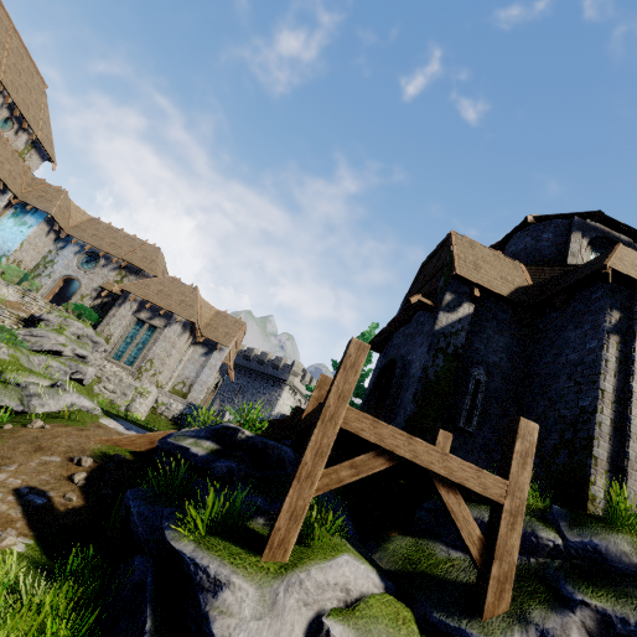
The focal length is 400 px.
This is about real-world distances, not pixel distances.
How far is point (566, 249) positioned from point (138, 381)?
28.2 metres

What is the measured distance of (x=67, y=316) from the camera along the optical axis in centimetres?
2674

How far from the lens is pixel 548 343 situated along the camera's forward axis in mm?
11254

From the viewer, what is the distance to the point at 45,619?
17.6 ft

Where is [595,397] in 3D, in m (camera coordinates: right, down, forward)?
(6.16, 1.71, 8.76)

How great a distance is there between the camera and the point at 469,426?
1103cm

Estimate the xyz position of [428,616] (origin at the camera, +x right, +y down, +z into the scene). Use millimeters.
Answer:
(1528, 4080, 5771)

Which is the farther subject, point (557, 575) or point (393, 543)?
point (393, 543)

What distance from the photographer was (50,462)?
9250 mm

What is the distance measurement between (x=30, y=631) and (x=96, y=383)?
1058 inches

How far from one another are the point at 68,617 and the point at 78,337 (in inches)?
967

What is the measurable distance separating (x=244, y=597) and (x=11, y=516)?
526 cm

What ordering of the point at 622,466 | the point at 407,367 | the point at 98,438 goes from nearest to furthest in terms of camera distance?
the point at 622,466 < the point at 98,438 < the point at 407,367

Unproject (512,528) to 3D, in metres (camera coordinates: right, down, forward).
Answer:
(2.82, 3.01, 5.91)

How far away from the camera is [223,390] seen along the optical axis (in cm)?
5721

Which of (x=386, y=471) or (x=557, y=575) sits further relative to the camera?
(x=386, y=471)

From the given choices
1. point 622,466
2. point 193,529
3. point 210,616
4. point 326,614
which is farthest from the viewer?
point 622,466

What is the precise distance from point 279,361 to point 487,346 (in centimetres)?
4492

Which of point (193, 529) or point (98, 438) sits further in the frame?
point (98, 438)

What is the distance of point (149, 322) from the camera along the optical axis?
31435 mm

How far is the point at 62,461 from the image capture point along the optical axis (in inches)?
371

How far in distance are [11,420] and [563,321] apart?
1577 centimetres

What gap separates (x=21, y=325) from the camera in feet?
83.6
